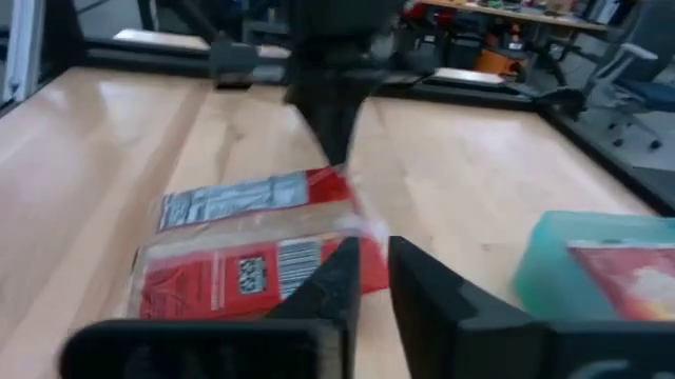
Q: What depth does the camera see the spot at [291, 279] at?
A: approximately 20.7cm
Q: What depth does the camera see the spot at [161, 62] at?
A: approximately 46.5cm
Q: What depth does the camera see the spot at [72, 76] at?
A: approximately 42.8cm
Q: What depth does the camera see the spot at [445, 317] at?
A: approximately 6.1cm
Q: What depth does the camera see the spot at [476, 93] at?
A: approximately 54.6cm
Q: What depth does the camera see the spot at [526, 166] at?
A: approximately 42.0cm
